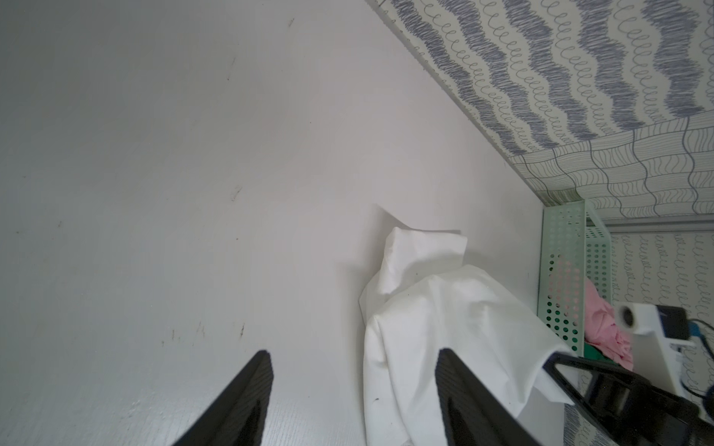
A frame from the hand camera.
### I'm trying to figure out if point (485, 354) or point (423, 50) is closer to the camera. Which?
Point (485, 354).

### Which one is farther, camera-wise: point (349, 294) or point (112, 329)?
Point (349, 294).

### Tell me the distance from the viewpoint to point (572, 269).
0.55 meters.

